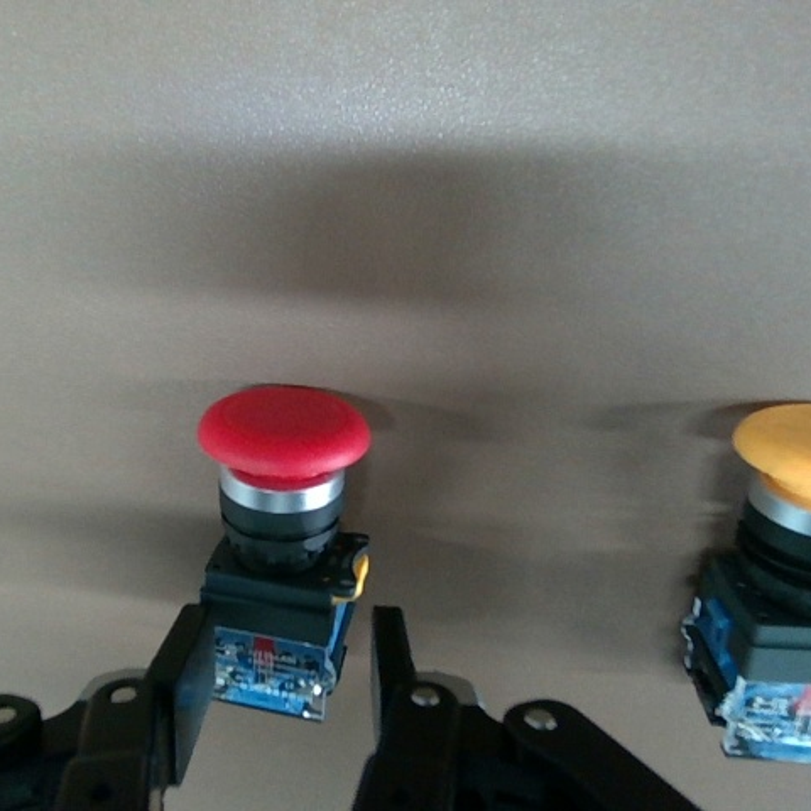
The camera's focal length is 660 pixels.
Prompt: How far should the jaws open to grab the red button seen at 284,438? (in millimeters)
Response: 38 mm.

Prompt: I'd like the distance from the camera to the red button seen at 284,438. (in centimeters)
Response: 14.3 cm.

